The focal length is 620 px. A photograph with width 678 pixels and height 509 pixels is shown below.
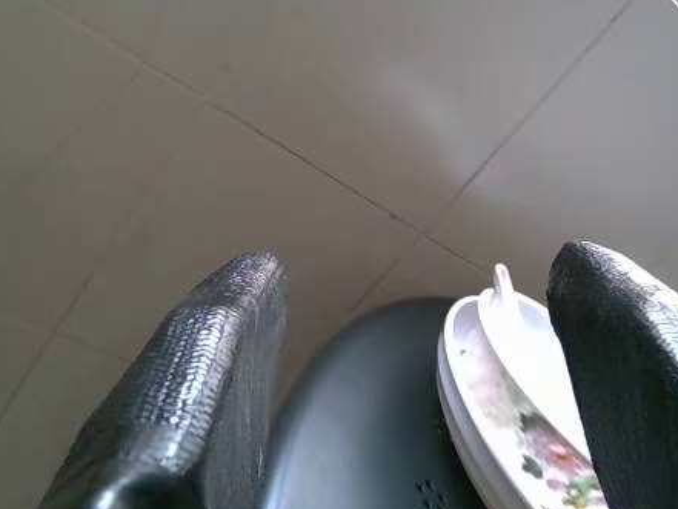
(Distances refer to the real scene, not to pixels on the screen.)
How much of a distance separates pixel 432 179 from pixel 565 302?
0.412m

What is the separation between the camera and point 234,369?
70mm

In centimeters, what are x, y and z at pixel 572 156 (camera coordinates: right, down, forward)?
(19.1, -8.1, 50.0)

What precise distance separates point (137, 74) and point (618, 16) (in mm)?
344

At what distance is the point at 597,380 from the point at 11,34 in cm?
43.5

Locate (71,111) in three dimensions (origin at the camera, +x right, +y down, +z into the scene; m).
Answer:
(-0.186, -0.100, 0.437)

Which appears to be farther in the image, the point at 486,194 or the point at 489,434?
the point at 486,194

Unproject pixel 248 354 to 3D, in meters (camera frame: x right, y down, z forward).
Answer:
(-0.011, 0.012, 0.076)

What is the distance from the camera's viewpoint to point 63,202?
47.7 centimetres

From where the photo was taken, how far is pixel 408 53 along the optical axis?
434mm

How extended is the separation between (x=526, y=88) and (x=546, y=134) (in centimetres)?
4.5

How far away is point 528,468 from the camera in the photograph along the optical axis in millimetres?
285

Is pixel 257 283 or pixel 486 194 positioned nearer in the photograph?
pixel 257 283

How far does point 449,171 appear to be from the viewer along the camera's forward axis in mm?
496

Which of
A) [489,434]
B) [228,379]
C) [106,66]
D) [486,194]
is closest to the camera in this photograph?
[228,379]

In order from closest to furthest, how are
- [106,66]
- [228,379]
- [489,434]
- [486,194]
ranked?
[228,379]
[489,434]
[106,66]
[486,194]

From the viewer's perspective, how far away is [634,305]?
73mm

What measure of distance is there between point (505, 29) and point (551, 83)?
60 mm

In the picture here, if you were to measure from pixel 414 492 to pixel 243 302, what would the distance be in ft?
0.699

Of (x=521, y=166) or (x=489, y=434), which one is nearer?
(x=489, y=434)

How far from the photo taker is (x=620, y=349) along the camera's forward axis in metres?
0.074

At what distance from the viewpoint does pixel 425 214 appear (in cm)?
51.9

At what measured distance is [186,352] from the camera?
6.8 centimetres
